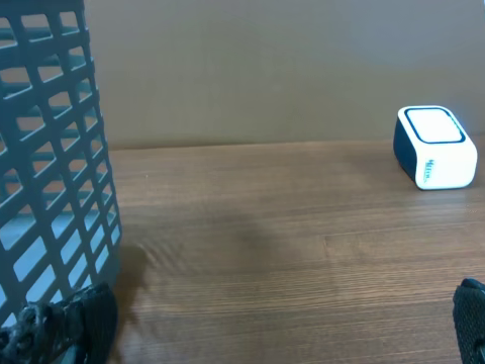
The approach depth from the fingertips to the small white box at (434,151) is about 35.1 cm.
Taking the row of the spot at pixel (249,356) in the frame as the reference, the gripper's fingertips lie above it.
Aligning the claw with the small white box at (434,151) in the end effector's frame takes 20.1 cm to the right and 8.6 cm down.
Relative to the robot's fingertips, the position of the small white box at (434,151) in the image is higher.
